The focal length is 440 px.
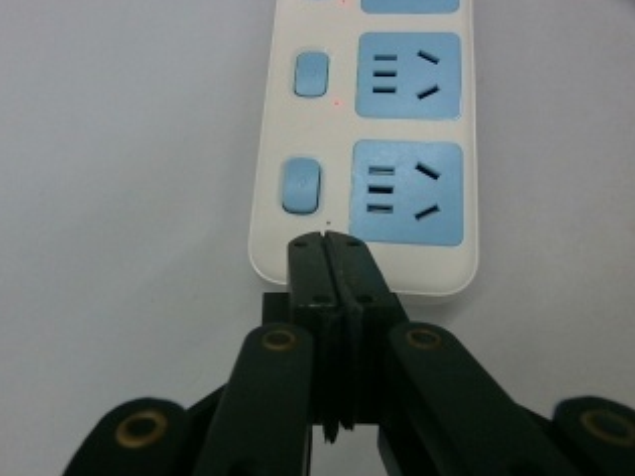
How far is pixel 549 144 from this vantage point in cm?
17.6

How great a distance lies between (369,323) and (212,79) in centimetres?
15.1

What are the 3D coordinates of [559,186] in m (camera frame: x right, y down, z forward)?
(0.091, -0.019, 0.171)

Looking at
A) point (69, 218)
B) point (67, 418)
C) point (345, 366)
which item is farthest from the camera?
point (69, 218)

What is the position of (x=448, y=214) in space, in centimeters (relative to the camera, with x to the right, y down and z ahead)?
(4.0, -0.7, 13.8)

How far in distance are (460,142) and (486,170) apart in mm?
36

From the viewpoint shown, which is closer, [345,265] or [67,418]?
[345,265]

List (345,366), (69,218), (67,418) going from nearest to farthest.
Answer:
(345,366)
(67,418)
(69,218)

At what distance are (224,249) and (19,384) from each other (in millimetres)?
93

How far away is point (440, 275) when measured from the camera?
0.438 feet

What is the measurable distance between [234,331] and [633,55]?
0.636 ft

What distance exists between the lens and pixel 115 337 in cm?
16.1

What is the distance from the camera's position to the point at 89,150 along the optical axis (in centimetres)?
18.4

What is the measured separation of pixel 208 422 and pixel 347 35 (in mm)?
140

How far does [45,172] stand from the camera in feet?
0.598

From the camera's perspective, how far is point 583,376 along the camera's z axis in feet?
0.499

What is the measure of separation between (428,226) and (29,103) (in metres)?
0.185

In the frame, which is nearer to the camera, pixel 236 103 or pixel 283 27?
pixel 283 27

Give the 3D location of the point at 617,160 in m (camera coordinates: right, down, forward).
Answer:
(0.114, -0.029, 0.173)

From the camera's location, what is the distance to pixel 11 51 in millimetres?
201

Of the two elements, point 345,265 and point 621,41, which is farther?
point 621,41

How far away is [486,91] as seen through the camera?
0.602 feet

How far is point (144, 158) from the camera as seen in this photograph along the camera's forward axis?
0.182m
